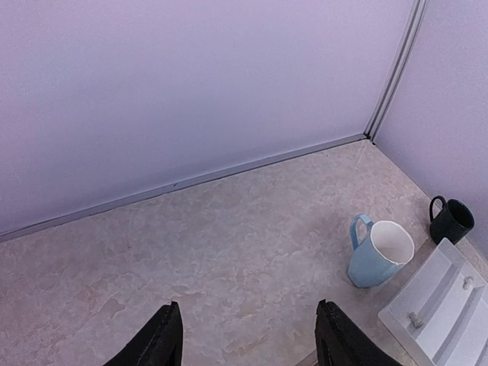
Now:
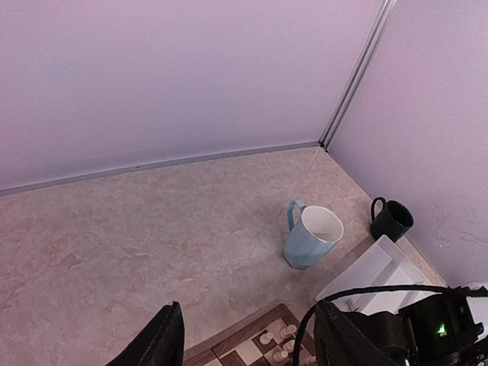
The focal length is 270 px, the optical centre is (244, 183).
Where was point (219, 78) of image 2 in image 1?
[259, 77]
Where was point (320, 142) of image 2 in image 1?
[366, 134]
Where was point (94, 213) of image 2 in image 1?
[132, 248]
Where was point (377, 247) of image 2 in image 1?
[439, 252]
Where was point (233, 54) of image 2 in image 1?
[272, 48]
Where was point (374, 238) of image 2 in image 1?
[434, 241]
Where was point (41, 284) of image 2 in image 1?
[83, 336]
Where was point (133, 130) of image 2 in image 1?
[166, 146]
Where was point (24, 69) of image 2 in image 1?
[27, 95]
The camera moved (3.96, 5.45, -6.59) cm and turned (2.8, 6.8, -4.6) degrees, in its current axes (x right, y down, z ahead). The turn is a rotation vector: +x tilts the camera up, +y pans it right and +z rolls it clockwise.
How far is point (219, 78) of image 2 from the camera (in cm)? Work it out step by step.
Match in image 1: (259, 77)
Lens distortion: too large to triangulate
Depth by eye ≈ 56.6 cm
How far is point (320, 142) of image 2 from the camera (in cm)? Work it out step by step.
Match in image 1: (366, 134)
Lens distortion: too large to triangulate
Depth by eye ≈ 94.7 cm
